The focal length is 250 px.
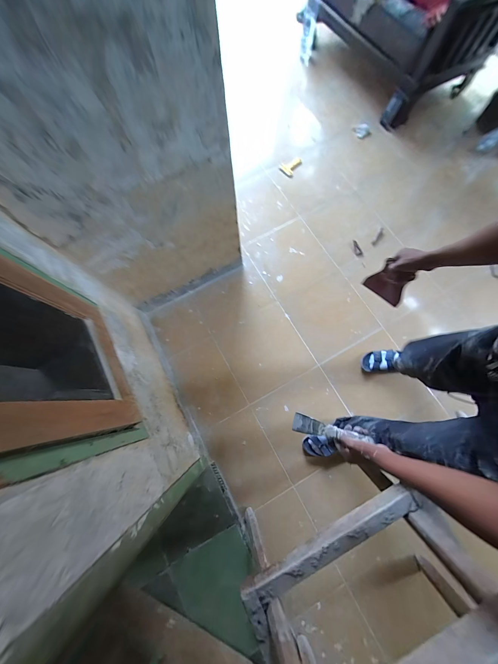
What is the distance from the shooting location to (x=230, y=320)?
128.6 centimetres

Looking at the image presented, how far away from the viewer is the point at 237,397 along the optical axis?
1.192 meters

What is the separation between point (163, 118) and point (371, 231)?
1236 mm

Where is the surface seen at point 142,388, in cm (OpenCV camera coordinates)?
(-36.5, 19.3, 84.5)

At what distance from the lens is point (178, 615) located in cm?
91.6

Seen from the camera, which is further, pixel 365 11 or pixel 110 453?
pixel 365 11

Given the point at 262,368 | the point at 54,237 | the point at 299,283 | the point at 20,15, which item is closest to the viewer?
the point at 20,15

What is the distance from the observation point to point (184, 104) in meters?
0.574

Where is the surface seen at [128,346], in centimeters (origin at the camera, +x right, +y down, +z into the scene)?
(-44.1, 5.3, 90.0)

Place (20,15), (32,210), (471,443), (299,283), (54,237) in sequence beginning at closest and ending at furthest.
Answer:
(20,15) < (471,443) < (32,210) < (54,237) < (299,283)

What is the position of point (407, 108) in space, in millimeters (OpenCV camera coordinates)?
(997, -1406, 1550)

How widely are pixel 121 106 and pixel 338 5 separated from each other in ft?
6.220

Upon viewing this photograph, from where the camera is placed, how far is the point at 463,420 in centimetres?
59.1

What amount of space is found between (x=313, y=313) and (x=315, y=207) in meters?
0.649

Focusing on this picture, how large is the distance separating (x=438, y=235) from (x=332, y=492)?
154.5cm

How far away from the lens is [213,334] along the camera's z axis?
4.147 feet

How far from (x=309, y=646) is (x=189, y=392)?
3.398 ft

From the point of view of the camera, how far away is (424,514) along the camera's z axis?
61.2 centimetres

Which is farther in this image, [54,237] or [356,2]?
[356,2]

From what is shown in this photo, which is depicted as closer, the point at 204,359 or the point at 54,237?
the point at 54,237

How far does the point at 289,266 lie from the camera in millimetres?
1369

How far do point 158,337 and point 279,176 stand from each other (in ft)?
3.779

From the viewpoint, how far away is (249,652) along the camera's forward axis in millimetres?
887
